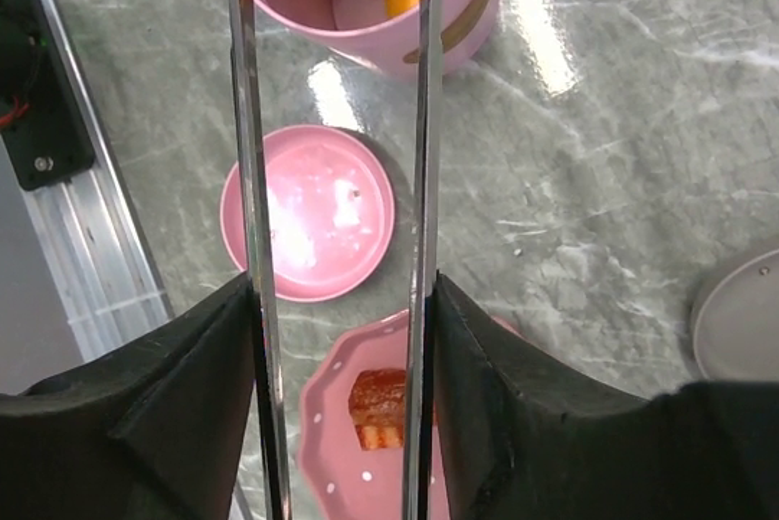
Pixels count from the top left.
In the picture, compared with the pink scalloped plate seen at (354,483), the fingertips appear higher.
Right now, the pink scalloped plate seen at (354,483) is 29.9 cm from the gripper tips.
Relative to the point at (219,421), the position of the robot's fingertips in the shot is higher.
